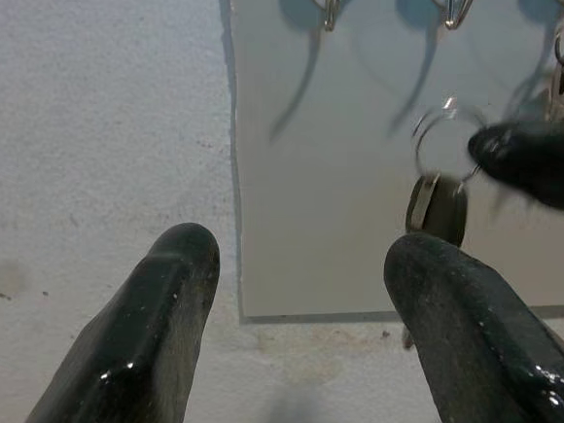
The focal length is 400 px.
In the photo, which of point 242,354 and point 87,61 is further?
point 242,354

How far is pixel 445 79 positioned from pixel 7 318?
0.950 ft

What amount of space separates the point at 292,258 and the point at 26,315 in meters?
0.167

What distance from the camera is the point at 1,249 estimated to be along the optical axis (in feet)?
0.746

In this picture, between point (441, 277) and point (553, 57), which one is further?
point (553, 57)

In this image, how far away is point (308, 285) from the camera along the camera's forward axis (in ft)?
0.788

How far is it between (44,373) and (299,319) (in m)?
0.168

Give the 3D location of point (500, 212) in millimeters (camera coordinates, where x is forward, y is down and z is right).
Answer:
(229, 1, 125)

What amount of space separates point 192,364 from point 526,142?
0.421 ft

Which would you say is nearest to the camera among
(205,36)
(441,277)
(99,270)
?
(441,277)

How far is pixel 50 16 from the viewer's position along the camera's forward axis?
0.644ft

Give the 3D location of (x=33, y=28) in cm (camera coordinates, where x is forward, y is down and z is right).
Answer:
(19.7, -9.2, -12.5)

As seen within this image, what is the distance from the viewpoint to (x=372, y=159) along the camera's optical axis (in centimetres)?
21.8

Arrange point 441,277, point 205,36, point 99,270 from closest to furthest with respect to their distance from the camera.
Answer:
point 441,277
point 205,36
point 99,270

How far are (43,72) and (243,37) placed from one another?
0.106 meters

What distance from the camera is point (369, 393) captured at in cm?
26.5

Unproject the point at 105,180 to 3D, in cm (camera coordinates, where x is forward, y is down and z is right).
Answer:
(21.9, -1.7, -9.8)

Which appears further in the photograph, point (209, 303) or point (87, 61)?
point (87, 61)

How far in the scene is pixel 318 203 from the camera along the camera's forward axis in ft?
0.737

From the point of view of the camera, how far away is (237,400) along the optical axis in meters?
0.262

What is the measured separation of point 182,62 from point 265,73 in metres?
0.044

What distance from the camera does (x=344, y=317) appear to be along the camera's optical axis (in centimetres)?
24.9

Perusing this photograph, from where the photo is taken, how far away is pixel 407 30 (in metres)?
0.201
